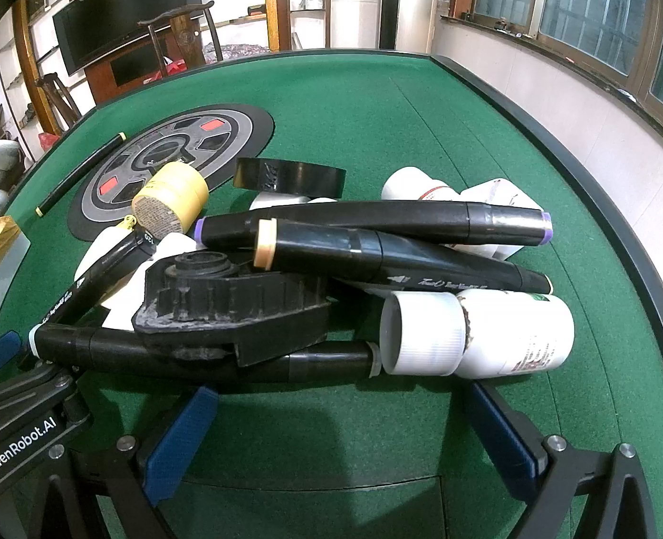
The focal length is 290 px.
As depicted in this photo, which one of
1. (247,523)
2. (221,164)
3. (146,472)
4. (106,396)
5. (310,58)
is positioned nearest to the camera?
(146,472)

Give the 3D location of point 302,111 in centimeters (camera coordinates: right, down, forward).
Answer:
(-3.1, -16.7, 27.6)

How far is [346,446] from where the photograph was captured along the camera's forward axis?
0.320 ft

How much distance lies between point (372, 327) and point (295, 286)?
0.174ft

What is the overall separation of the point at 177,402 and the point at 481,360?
108 mm

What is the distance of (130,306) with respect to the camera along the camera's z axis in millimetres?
104

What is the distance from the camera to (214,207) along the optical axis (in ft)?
0.601

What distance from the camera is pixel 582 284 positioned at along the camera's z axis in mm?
139

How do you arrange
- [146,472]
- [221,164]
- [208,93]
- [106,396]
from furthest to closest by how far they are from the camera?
1. [208,93]
2. [221,164]
3. [106,396]
4. [146,472]

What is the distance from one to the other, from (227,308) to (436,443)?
0.093m

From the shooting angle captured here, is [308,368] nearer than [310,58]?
Yes

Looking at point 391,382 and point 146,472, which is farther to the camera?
point 391,382

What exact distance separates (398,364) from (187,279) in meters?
0.070

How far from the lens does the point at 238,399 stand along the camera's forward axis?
0.109 meters

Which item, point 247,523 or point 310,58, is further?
point 310,58

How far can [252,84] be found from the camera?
0.360 metres

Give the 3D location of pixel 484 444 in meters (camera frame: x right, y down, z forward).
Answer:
(0.055, 0.062, 0.080)

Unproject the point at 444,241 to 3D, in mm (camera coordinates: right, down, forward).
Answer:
(40, -10, 98)

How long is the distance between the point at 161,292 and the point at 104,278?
2.66 inches

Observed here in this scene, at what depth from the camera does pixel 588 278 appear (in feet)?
0.467

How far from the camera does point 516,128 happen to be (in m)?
0.278

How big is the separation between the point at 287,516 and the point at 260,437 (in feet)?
0.114

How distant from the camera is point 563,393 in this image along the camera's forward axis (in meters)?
0.101
